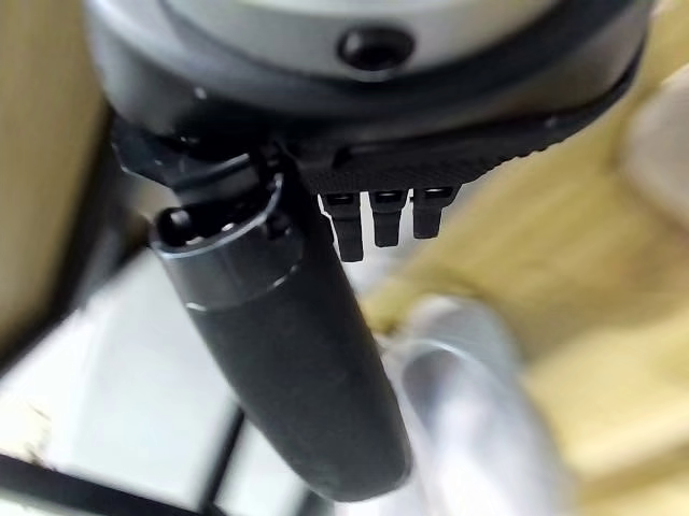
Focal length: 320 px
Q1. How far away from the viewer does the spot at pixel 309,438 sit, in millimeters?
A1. around 76 mm

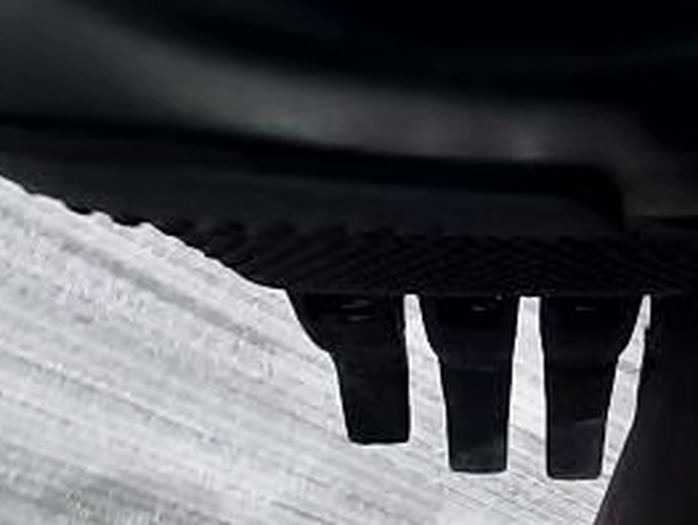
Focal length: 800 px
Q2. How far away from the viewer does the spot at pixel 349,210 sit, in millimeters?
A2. around 69 mm

